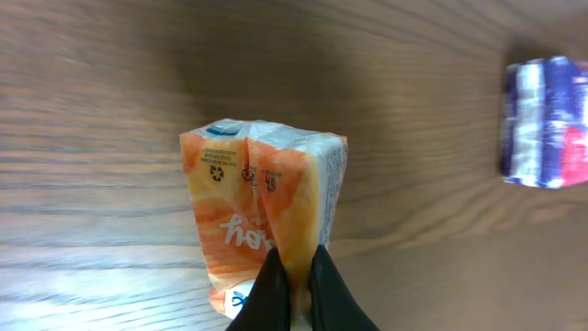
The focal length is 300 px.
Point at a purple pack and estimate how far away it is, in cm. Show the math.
Pixel: (547, 124)
Edges: (544, 59), (544, 188)
Apparent size = 188 − 59 = 129 px
Actual size ≈ 13.1 cm
Distance = focal length × actual size / apparent size = 300 × 13.1 / 129 = 30.5 cm
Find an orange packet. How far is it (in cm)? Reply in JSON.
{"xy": [267, 197], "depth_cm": 8.2}
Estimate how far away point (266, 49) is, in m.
0.22
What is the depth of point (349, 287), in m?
0.26
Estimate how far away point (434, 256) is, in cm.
30.4
